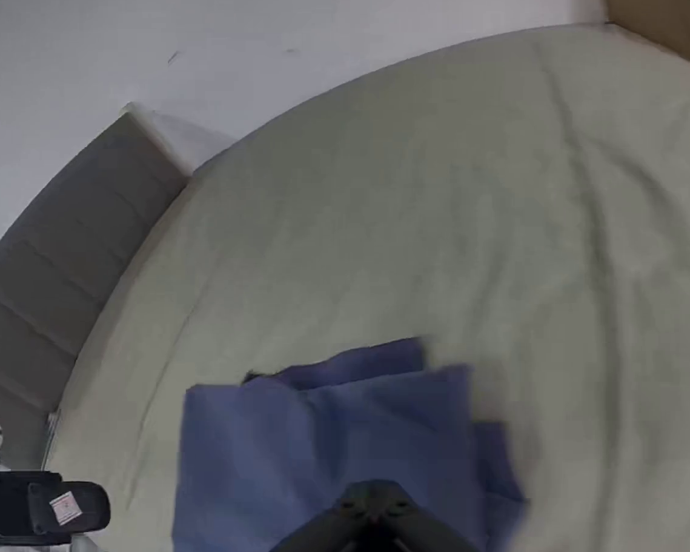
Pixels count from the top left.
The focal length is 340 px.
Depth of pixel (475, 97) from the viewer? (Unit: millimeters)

In camera coordinates, pixel (475, 97) has a depth of 487 millimeters.

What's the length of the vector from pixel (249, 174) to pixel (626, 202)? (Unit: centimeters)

distance from pixel (249, 174) to pixel (626, 202) is roughly 69 centimeters

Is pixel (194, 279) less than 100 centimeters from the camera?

yep

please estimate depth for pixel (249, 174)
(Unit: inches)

The z-distance from the camera to pixel (249, 174) is 29 inches.

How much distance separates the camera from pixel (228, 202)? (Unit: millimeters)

The range from the camera to pixel (228, 202) is 677 millimeters.

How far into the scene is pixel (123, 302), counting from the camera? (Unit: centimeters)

In camera coordinates, pixel (123, 302) has a depth of 68 centimeters.

